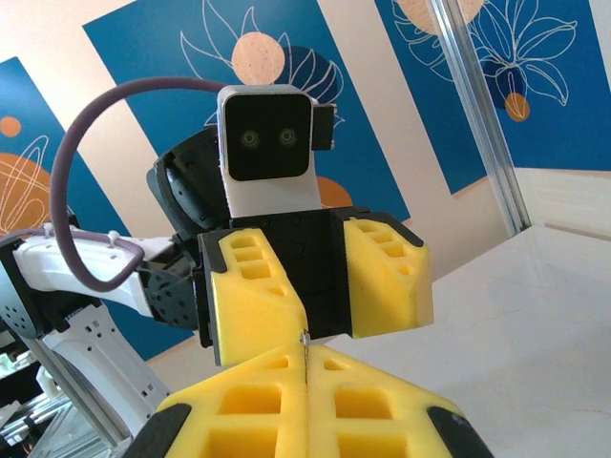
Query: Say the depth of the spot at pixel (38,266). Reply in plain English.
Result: 14.8 inches, roughly.
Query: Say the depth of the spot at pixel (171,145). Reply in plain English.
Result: 28.6 inches, roughly.
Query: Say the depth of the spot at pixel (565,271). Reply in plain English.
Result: 25.2 inches, roughly.
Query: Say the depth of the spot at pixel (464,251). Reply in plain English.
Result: 34.7 inches, roughly.
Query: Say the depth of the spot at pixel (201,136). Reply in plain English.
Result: 9.8 inches, roughly.
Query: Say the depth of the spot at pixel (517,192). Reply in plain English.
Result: 33.3 inches, roughly.
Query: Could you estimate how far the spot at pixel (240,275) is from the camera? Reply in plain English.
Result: It's roughly 5.0 inches from the lens.
